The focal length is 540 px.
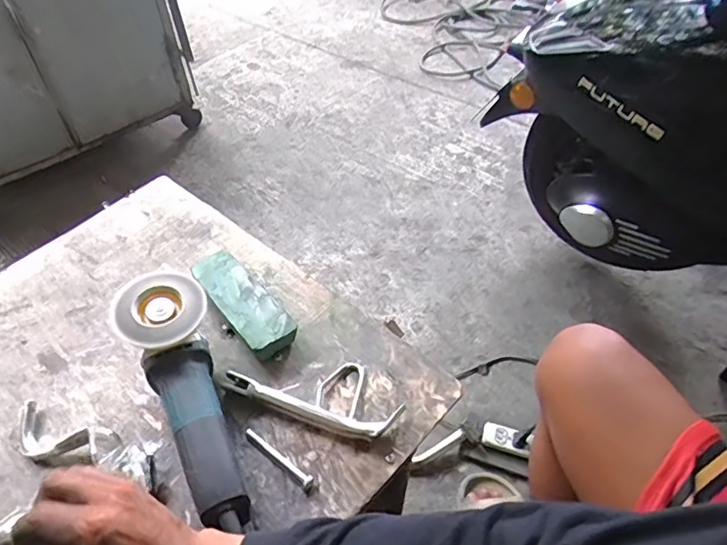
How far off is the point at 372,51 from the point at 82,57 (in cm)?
122.8

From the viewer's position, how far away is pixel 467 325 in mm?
1252

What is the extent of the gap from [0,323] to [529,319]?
1.045 metres

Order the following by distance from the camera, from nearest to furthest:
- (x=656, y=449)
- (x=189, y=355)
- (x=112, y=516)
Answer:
(x=112, y=516)
(x=656, y=449)
(x=189, y=355)

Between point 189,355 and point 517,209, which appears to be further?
point 517,209

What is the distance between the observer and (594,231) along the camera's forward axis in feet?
3.543

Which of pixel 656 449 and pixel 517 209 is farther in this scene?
pixel 517 209

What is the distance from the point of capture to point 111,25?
1444mm

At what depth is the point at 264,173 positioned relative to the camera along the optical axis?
1637 mm

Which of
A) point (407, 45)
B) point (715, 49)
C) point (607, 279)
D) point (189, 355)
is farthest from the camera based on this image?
point (407, 45)

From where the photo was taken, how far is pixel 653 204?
101.5 cm

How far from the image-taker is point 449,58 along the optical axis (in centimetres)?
222.0

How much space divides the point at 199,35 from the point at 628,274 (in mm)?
2088

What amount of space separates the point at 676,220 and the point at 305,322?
2.322 feet

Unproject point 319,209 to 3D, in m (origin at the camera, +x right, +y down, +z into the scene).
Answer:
(-0.126, -0.179, 1.521)

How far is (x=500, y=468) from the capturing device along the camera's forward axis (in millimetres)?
1008

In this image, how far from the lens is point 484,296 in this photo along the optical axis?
131.3 cm

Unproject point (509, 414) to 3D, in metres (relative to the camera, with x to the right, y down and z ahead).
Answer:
(0.291, 0.285, 1.091)

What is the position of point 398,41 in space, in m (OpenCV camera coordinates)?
(0.154, -1.036, 2.409)

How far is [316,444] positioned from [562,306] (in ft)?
2.889

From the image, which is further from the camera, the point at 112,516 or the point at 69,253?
the point at 69,253

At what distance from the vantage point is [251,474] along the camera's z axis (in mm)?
561

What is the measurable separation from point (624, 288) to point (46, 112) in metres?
1.612
